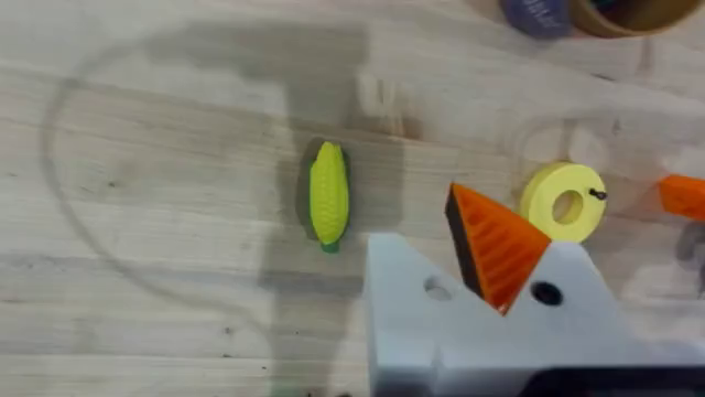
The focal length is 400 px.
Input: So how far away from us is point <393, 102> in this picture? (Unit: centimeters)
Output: Point <393, 102> sits about 36.4 cm away.
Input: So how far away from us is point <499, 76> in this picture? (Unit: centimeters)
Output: Point <499, 76> sits about 38.3 cm away.
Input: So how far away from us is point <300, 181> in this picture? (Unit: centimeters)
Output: Point <300, 181> sits about 35.6 cm away.
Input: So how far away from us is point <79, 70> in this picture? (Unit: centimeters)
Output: Point <79, 70> sits about 30.4 cm away.
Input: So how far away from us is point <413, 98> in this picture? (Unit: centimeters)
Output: Point <413, 98> sits about 36.8 cm away.
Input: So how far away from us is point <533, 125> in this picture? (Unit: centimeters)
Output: Point <533, 125> sits about 40.0 cm away.
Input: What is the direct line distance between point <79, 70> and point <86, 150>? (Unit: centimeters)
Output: About 6.0 cm.
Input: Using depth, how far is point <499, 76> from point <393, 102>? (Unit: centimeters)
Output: Estimated: 10.9 cm.
